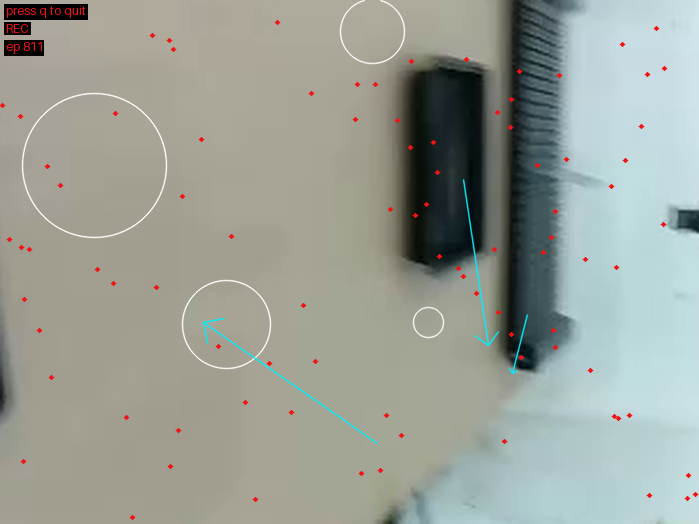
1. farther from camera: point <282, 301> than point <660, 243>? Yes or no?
no
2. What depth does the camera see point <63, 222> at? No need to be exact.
38 cm
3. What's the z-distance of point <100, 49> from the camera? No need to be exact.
39 cm
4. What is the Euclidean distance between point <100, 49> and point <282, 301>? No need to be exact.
22 cm
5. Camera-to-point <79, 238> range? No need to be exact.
39 cm
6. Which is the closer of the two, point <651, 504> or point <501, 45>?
point <501, 45>
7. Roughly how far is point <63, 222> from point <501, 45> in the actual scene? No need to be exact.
65 cm
